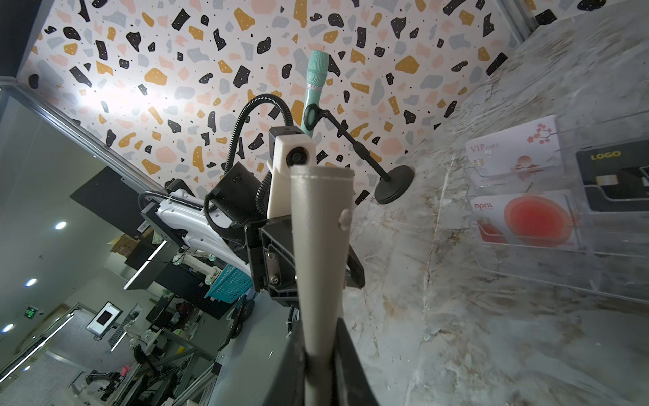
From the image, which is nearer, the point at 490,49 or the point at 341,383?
the point at 341,383

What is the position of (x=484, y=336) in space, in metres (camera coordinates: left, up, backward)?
(-0.181, -0.137, -0.249)

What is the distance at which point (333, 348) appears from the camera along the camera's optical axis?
7.8 cm

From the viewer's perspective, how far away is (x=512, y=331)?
23.2 cm

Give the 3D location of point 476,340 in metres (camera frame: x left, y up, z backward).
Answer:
(-0.174, -0.143, -0.252)

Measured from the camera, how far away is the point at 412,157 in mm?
624

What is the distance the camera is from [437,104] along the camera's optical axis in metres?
0.658

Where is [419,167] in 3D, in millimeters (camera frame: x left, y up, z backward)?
(-249, 80, -568)

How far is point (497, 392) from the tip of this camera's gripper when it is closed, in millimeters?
236

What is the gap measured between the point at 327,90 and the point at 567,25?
1.722ft

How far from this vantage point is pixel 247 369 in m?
0.594

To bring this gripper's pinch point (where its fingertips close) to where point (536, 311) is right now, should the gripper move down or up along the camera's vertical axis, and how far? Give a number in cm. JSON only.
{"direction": "down", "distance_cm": 5.2}

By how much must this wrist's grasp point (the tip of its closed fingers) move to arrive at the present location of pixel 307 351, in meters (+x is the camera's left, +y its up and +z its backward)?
(0.005, 0.004, 0.019)

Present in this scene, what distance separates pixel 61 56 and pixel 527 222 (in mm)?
1079

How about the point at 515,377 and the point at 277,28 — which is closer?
the point at 515,377

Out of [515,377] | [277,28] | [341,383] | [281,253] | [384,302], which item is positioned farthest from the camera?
[277,28]

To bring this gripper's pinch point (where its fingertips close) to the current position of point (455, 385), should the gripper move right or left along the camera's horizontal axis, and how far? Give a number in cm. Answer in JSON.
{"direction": "right", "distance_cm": 14.4}

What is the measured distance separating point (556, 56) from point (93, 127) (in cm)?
116.3

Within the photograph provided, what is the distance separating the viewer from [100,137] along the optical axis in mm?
694

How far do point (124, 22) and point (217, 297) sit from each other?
89.0 centimetres

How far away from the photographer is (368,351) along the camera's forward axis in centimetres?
35.1

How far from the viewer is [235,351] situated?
0.726 m

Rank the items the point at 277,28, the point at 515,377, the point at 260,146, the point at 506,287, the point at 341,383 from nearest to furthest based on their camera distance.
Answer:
the point at 341,383 → the point at 515,377 → the point at 506,287 → the point at 277,28 → the point at 260,146

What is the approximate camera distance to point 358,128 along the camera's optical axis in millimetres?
690

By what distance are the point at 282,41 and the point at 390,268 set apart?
0.601 meters

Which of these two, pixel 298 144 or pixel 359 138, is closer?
pixel 298 144

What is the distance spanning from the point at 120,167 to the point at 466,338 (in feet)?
3.069
